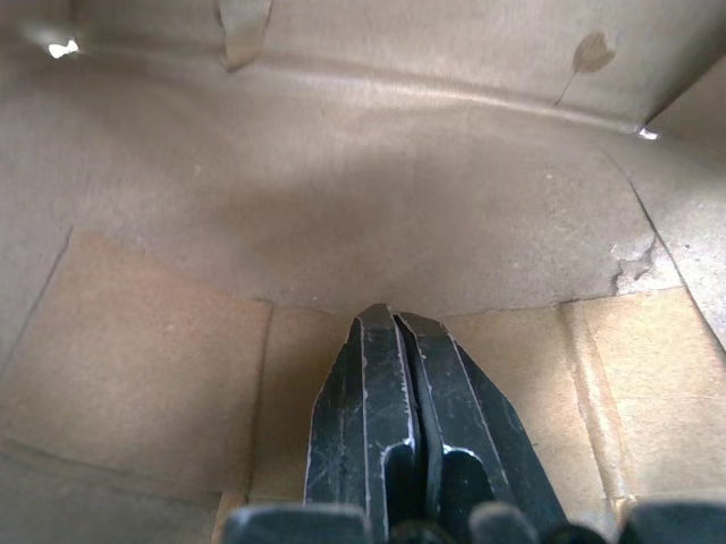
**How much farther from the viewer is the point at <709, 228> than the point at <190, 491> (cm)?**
Roughly 4.9 centimeters

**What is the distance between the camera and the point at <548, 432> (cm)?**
Roughly 9.4 centimeters

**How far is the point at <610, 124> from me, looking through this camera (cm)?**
Roughly 16.2 centimeters

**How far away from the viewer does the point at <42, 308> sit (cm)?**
Roughly 8.8 centimeters

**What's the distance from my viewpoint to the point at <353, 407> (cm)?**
Roughly 6.4 centimeters

